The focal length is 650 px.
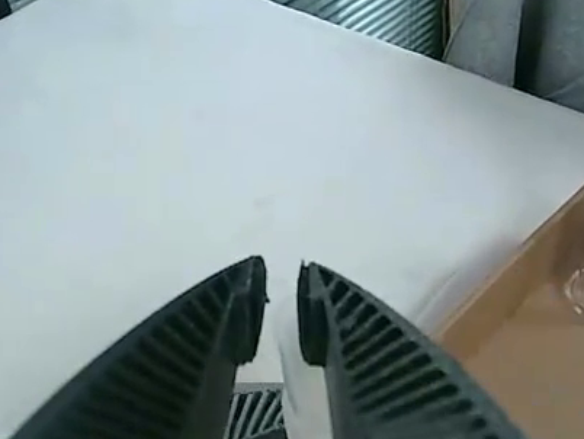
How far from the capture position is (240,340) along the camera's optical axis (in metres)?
0.121

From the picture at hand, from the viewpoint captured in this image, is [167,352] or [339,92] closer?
[167,352]

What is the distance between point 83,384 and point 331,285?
0.050m

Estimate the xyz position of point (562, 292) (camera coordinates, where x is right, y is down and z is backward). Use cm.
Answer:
(16.7, 4.5, -40.4)

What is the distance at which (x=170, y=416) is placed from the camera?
9.0cm

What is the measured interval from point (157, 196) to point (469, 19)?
0.299 meters

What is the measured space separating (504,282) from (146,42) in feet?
1.380

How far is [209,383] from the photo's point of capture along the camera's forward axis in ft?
0.332

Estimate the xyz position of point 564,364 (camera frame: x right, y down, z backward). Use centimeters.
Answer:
(15.3, 8.1, -37.2)

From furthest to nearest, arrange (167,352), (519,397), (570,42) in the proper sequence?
1. (570,42)
2. (519,397)
3. (167,352)

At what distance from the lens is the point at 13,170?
0.512 m

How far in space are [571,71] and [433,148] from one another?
0.437 feet

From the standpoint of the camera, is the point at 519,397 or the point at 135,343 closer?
the point at 135,343

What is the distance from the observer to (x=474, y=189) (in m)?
0.458

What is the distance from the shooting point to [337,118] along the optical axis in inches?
20.86

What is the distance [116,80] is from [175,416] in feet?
1.758

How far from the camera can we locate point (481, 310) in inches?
14.09

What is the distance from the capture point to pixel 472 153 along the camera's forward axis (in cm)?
48.3

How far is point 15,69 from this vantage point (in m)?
0.603

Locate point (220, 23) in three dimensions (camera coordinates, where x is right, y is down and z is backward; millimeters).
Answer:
(-72, -195, -645)

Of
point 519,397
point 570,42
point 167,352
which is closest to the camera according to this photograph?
point 167,352

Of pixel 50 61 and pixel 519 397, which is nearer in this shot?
pixel 519 397

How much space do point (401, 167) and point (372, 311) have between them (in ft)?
1.215
